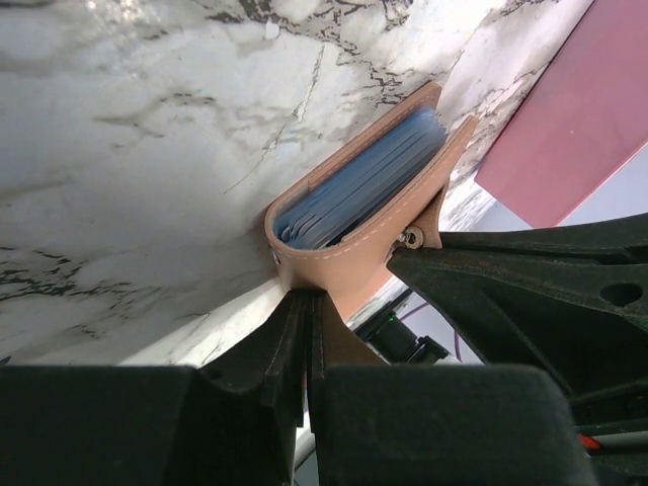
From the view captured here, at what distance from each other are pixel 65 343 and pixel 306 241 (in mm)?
64

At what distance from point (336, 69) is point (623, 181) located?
0.739 m

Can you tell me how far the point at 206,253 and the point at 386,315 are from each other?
55.2cm

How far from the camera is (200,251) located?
0.101m

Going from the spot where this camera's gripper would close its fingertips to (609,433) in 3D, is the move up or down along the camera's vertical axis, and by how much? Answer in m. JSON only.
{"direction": "down", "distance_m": 0.038}

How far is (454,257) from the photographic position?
14.8 cm

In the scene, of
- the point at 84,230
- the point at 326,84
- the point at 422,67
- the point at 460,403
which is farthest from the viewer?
the point at 422,67

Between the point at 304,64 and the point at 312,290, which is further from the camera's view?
the point at 312,290

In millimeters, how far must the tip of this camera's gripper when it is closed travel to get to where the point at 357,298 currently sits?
30

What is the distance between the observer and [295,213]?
0.114 meters

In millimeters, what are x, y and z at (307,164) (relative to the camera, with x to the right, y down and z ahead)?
(-6, -23, 109)

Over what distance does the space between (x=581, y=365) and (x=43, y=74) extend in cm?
16.1

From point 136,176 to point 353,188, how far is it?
2.55 inches

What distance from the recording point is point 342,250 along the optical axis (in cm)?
11.2

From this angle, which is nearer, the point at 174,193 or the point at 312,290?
the point at 174,193

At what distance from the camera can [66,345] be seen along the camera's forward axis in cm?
8.7

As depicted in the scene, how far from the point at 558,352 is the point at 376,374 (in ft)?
0.430

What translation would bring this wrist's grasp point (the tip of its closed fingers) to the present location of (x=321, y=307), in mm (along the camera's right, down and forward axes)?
(5, -1, -29)

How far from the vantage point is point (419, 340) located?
62.2 cm

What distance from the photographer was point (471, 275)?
14.4 centimetres

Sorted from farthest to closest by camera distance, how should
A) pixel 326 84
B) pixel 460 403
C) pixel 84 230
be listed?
pixel 326 84 > pixel 84 230 > pixel 460 403

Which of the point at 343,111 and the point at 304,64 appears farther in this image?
the point at 343,111

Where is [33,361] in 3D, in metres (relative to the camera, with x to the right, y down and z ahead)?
(-0.062, 0.024, 0.082)

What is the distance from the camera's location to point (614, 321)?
4.79 inches

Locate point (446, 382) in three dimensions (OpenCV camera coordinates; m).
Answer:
(0.010, 0.011, 0.033)

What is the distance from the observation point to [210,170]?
0.081 metres

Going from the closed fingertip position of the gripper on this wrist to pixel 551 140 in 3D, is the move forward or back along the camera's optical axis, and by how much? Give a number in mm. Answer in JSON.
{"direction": "forward", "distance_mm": 113}
